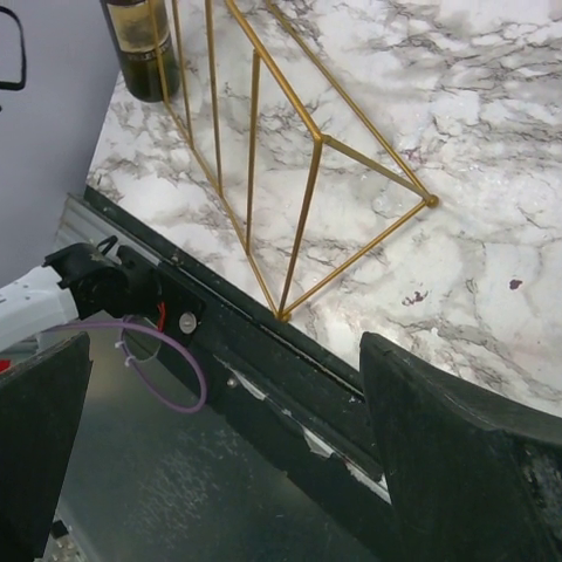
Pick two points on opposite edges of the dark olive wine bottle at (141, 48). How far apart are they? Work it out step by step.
True span: about 6.6 cm
Opposite edges: (118, 54), (171, 41)
Apparent span = sqrt((171 - 118)^2 + (54 - 41)^2) = 55 px
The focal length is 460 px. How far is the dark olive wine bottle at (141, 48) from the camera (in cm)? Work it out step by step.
Depth = focal length * true span / apparent span = 460 * 6.6 / 55 = 55.2 cm
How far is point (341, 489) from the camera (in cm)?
46.1
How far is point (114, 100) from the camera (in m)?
0.74
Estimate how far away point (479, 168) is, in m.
0.39
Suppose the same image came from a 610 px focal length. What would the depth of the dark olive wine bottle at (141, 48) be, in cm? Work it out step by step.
Depth = focal length * true span / apparent span = 610 * 6.6 / 55 = 73.2 cm
